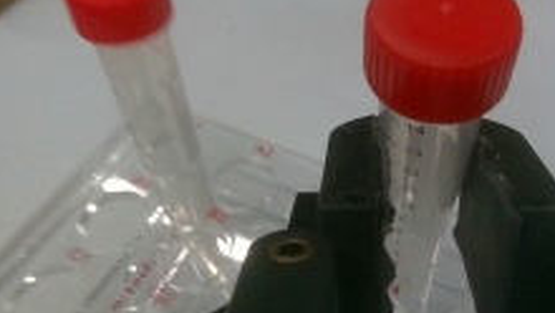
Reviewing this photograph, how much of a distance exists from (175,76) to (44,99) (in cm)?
16.7

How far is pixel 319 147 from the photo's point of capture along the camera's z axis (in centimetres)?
24.7

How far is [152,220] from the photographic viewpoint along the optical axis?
0.232 m

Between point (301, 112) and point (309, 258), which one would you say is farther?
point (301, 112)

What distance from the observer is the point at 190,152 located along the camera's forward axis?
154 millimetres

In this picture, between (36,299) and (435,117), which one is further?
(36,299)

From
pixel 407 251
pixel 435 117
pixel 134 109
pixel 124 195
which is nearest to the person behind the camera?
pixel 435 117

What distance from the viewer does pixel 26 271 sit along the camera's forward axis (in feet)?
0.734

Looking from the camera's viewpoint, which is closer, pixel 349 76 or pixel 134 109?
pixel 134 109

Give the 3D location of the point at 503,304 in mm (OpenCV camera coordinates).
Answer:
(32, 21, 75)

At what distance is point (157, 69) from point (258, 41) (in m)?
0.171

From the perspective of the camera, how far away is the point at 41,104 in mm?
279

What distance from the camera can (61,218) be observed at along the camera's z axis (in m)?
0.237

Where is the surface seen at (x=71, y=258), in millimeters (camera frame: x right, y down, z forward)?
(-77, 39, 225)

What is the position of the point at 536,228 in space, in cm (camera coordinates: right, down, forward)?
(3.4, 1.0, 6.9)

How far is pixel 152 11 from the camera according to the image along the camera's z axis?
4.62 inches

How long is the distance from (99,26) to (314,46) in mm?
184

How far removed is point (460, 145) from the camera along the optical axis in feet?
0.244

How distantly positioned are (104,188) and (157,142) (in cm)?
10.7

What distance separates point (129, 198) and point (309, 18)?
137mm

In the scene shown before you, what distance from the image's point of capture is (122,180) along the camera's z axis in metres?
0.246

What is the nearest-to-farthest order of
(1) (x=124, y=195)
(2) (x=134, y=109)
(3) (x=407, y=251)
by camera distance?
(3) (x=407, y=251) < (2) (x=134, y=109) < (1) (x=124, y=195)

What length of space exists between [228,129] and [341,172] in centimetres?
17.9
